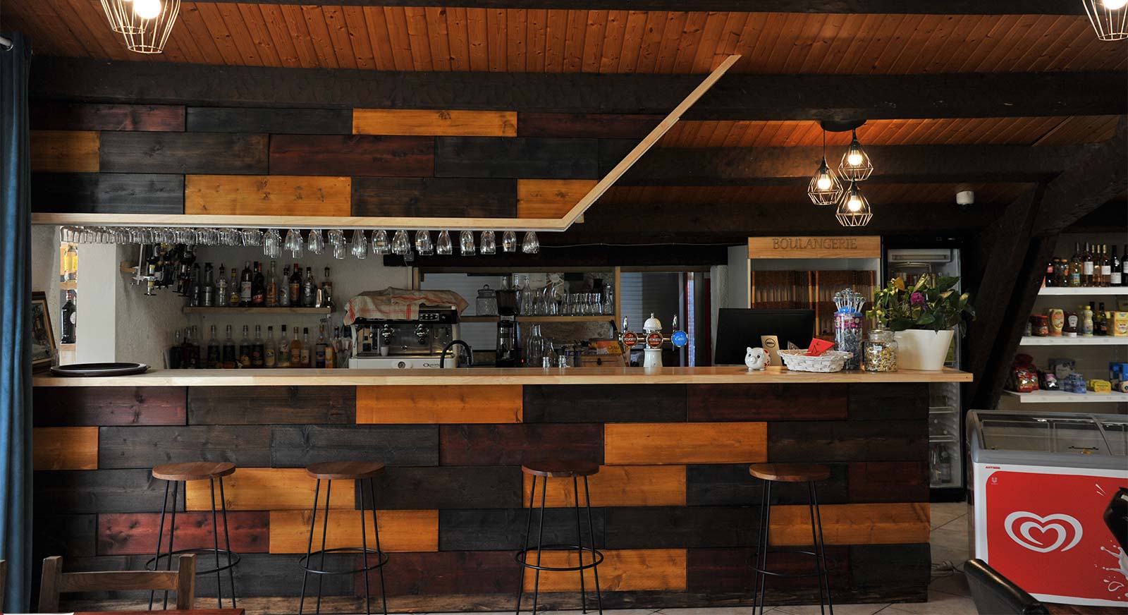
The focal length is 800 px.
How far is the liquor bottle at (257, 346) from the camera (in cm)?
714.5
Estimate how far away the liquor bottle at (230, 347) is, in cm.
710.2
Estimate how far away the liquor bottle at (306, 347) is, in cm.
737.5
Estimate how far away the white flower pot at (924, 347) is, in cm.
423.0
